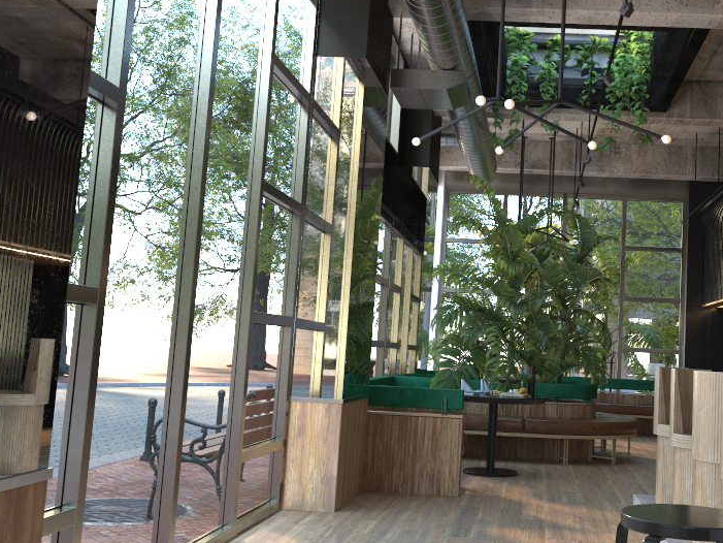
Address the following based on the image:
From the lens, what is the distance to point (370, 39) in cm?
695

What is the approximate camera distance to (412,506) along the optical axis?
687 cm

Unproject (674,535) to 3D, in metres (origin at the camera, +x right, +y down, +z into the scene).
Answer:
(0.88, 0.75, 2.53)

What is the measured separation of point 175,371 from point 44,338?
81.7 inches

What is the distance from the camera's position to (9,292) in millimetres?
2527

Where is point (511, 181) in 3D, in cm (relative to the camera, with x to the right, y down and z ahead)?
(241, -147, 1468)

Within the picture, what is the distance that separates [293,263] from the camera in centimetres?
670

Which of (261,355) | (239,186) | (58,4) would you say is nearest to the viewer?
(58,4)

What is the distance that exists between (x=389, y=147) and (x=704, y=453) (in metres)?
5.71

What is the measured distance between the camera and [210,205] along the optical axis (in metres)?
5.14

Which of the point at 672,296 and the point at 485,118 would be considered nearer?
the point at 485,118

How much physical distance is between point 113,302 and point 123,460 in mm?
724

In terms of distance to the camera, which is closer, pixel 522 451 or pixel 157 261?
pixel 157 261

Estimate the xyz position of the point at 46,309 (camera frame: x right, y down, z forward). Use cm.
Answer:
(-86, 10, 271)

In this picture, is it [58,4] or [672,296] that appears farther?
[672,296]

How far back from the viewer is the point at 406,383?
34.2 ft

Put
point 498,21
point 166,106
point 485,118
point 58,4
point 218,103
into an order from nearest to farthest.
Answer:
point 58,4 < point 166,106 < point 218,103 < point 498,21 < point 485,118

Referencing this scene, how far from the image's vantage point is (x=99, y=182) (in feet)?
12.7

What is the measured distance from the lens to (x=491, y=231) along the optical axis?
10919mm

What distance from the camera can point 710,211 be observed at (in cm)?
1321

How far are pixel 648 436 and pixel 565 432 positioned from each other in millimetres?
4635

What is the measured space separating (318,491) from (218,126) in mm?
2770

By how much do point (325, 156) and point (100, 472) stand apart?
330 cm
